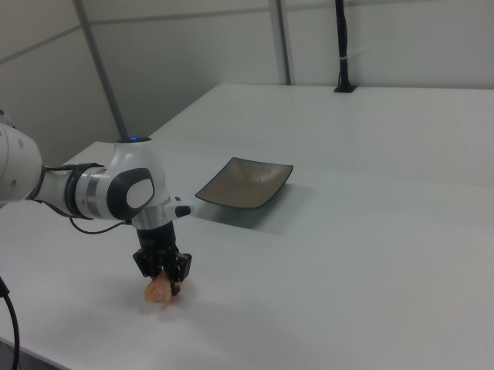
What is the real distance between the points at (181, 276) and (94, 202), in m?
0.266
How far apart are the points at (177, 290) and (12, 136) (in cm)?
51.4
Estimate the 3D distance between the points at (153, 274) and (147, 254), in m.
0.050
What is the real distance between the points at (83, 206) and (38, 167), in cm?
19.0
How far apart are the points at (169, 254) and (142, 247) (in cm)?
5.7
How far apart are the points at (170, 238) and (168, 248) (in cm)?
2.2
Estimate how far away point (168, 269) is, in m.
0.982
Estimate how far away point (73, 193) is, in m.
0.830
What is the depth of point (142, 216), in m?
0.912
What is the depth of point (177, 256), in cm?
97.1
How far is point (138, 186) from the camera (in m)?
0.836
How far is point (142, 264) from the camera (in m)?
1.014
